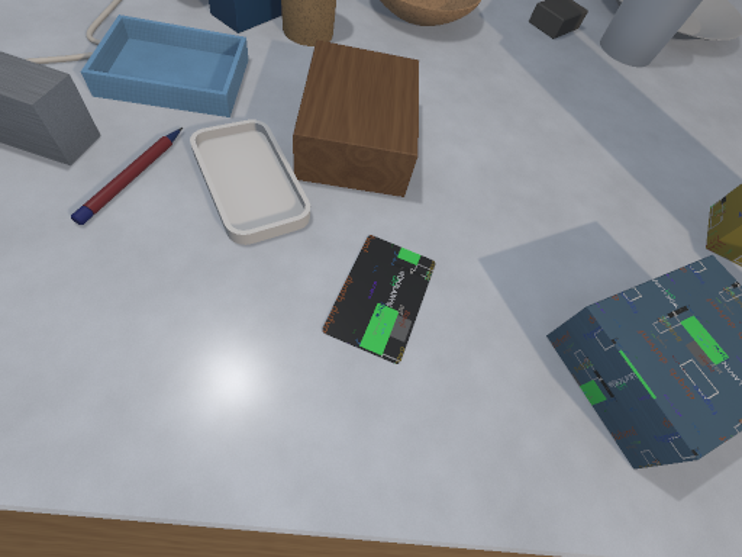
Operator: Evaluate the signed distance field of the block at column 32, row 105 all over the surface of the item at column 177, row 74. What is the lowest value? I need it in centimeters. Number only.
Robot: 3
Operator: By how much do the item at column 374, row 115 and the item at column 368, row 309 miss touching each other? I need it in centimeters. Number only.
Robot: 4
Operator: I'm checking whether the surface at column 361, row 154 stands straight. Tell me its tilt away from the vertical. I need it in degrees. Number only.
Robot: 1
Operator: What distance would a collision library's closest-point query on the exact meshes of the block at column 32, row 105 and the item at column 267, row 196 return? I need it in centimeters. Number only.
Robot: 7
